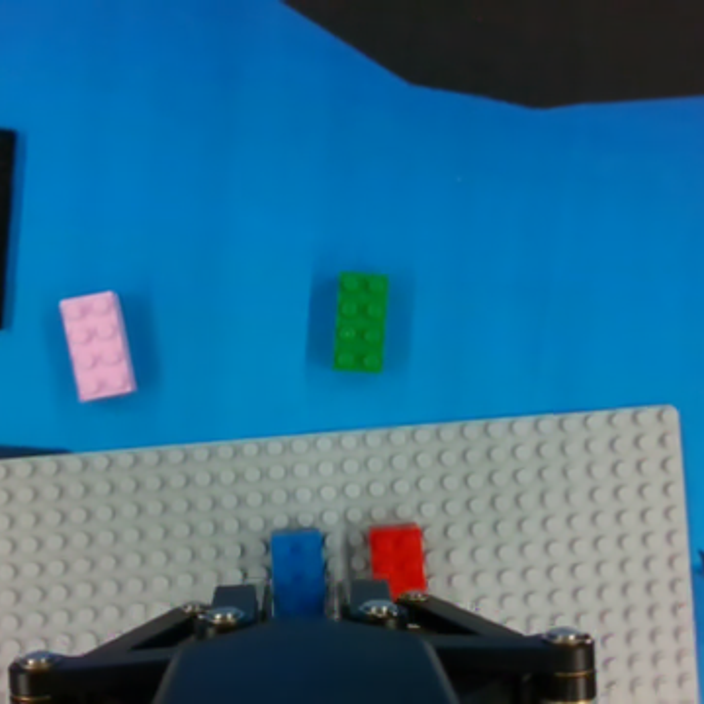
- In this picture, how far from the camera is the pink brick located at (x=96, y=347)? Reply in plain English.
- The pink brick located at (x=96, y=347) sits 27.4 cm from the camera.
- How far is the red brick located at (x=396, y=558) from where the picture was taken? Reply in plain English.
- The distance between the lens and the red brick located at (x=396, y=558) is 27.6 cm.
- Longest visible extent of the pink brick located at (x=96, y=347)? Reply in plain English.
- Tip to tip, the pink brick located at (x=96, y=347) measures about 3.2 cm.
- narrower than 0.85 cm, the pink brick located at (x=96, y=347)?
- no
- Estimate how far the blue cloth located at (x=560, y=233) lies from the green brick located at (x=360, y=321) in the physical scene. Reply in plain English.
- The distance from the green brick located at (x=360, y=321) to the blue cloth is 7.2 cm.
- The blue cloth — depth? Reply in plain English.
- In camera coordinates, the blue cloth has a depth of 28.7 cm.
